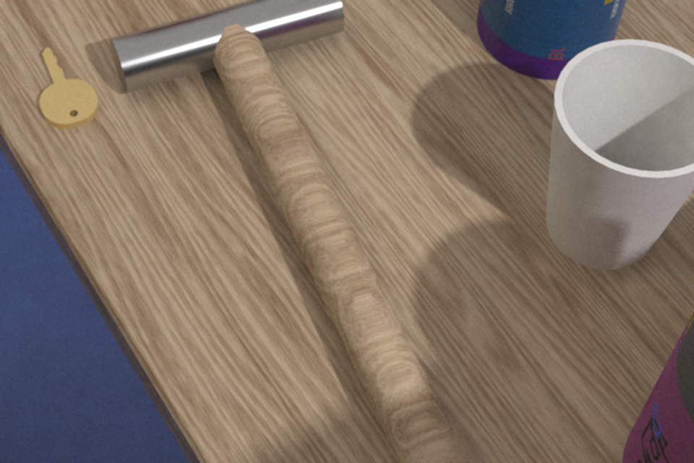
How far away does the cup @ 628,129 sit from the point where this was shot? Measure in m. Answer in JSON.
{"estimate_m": 0.559}

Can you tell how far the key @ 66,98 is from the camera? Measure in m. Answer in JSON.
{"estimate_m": 0.600}

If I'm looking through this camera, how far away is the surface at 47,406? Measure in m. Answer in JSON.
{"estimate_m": 1.474}

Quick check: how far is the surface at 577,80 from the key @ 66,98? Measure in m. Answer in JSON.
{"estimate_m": 0.240}

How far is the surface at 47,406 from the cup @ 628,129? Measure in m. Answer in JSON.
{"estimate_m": 1.059}

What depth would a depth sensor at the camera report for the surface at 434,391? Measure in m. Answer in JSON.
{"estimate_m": 0.526}

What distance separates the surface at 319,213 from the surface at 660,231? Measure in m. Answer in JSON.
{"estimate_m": 0.146}

